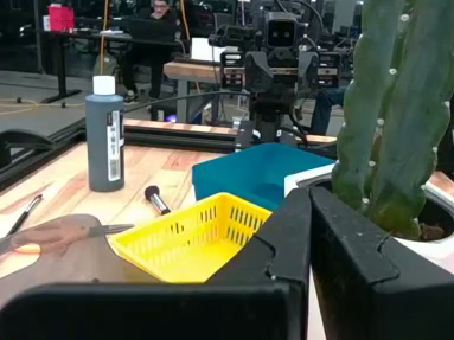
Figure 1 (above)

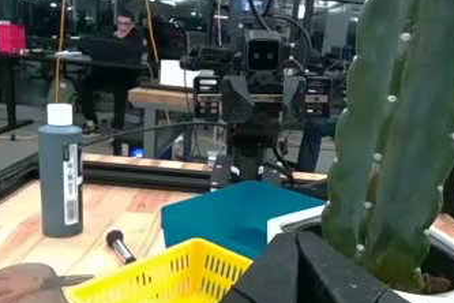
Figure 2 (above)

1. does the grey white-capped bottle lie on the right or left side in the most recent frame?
Left.
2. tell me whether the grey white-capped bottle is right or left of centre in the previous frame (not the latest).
Left.
